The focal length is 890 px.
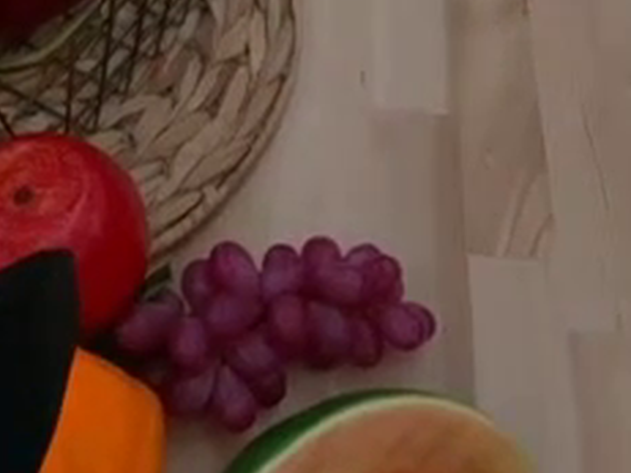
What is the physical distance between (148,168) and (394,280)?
0.126 metres

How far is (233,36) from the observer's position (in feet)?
1.465

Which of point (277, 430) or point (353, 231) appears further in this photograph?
point (353, 231)

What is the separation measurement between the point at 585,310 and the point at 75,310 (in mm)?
351

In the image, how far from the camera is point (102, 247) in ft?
1.048

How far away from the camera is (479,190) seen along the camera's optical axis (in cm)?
44.3

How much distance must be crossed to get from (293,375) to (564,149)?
19.3 centimetres

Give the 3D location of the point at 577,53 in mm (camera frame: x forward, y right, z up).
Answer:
(495, 150, 105)

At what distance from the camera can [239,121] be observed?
429mm

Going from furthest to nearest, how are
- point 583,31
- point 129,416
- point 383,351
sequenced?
point 583,31, point 383,351, point 129,416

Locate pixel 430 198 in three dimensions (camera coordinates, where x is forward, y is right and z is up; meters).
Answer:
(0.437, 0.057, 0.020)

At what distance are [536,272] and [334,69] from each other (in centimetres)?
14.6

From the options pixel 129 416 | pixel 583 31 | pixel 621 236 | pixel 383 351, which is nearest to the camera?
pixel 129 416

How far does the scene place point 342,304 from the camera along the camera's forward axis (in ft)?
1.172

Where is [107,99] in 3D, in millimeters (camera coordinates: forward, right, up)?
(420, -99, 66)

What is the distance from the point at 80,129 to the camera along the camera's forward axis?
1.352 feet

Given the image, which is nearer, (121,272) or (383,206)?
(121,272)

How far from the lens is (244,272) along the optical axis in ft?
1.158

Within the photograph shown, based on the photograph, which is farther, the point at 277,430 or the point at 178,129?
the point at 178,129

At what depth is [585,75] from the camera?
489mm

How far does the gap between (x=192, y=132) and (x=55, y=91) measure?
68 millimetres

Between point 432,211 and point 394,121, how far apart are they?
0.054 meters

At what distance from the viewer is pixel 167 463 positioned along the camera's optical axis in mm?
360
